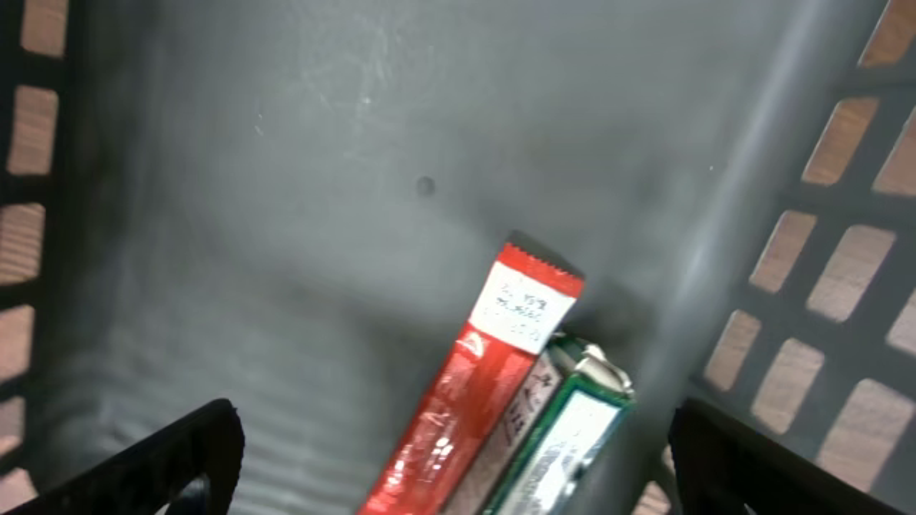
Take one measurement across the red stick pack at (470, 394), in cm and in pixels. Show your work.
Physical size ≈ 2.8 cm
Edge pixels: (437, 376), (501, 411)
Size in the image = √((501 - 437)² + (411 - 376)²) = 73 px
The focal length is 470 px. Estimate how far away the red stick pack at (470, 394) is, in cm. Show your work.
Depth = focal length · physical size / size in the image = 470 · 2.8 / 73 = 18.0 cm
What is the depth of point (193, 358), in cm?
18.3
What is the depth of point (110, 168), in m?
0.164
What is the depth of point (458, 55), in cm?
15.6
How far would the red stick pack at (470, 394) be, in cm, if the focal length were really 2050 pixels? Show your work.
Depth = focal length · physical size / size in the image = 2050 · 2.8 / 73 = 78.6 cm
